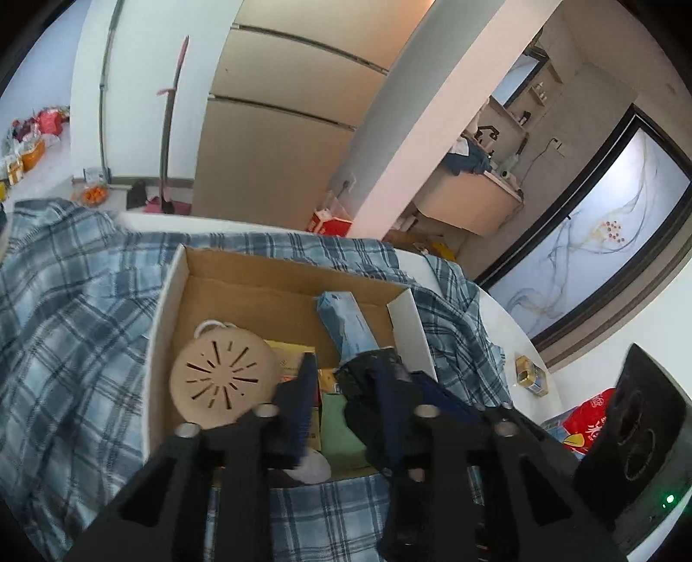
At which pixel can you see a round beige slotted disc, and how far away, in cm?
(223, 376), 15.8 cm

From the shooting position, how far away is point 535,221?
1.49m

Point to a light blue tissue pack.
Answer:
(342, 320)

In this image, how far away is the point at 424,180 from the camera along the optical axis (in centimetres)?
117.8

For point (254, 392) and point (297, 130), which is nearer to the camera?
point (254, 392)

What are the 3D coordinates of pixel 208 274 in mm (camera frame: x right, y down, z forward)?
(-128, -16, 224)

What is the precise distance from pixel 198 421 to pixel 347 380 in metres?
0.10

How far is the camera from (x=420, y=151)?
103.0 cm

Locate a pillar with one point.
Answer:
(428, 117)

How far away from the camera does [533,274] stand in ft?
5.18

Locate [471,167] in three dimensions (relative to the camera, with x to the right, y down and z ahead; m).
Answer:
(0.602, -0.598, 1.077)

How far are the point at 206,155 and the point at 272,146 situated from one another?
0.777ft

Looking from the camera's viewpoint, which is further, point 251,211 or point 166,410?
point 251,211

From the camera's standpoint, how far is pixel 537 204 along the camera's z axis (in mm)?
1457

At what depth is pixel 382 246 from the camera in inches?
15.44

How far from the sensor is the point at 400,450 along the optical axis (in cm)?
6.4

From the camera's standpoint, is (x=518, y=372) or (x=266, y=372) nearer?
(x=266, y=372)

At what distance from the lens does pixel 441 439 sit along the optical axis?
0.209ft

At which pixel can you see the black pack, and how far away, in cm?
(368, 389), 11.4 cm

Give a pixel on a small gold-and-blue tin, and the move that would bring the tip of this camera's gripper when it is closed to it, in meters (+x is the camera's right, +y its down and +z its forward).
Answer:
[530,374], offset (0.316, 0.107, 0.229)

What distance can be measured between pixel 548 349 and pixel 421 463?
1.99 meters

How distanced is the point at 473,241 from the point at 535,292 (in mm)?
662

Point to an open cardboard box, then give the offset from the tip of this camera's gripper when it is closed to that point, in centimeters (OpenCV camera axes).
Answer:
(277,277), offset (-6.4, -4.8, 11.6)
